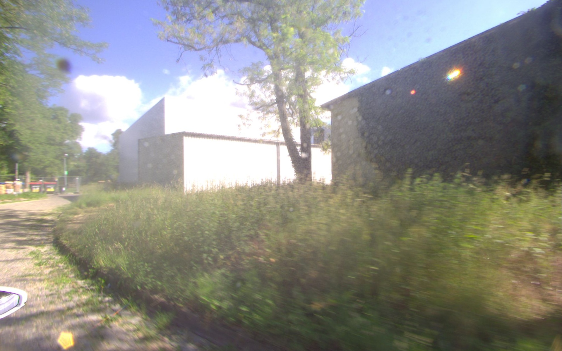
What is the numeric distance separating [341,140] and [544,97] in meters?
6.64

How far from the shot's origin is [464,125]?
859 cm

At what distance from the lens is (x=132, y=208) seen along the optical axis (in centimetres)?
661

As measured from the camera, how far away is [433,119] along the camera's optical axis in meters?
9.00

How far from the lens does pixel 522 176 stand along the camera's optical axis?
7.48m

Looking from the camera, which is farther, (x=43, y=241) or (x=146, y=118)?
(x=146, y=118)

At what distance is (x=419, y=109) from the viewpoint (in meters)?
9.01

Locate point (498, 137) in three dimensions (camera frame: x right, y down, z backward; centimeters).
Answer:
(575, -110, -761)

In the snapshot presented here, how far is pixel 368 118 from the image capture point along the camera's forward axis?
11.2m

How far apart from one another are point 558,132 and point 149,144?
90.5 ft

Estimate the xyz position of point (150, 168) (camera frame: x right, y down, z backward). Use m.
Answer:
(-11.93, -1.13, -26.28)

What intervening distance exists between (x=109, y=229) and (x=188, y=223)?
2584 mm

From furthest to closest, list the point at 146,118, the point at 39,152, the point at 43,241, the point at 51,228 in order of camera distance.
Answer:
the point at 146,118 > the point at 39,152 > the point at 51,228 > the point at 43,241

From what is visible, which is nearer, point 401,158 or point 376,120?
point 401,158

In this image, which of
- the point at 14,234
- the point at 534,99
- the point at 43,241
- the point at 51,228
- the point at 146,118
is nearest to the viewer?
the point at 534,99

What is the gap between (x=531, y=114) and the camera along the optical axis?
7.28 meters

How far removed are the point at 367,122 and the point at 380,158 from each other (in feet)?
4.98

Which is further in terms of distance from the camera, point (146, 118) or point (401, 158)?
point (146, 118)

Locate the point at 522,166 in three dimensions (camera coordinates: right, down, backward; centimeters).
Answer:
(621, -36, -740)

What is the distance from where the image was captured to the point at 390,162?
34.3 ft

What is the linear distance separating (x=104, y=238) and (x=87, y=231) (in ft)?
3.17

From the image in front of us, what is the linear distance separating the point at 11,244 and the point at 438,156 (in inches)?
467

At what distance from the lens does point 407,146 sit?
10.1 meters
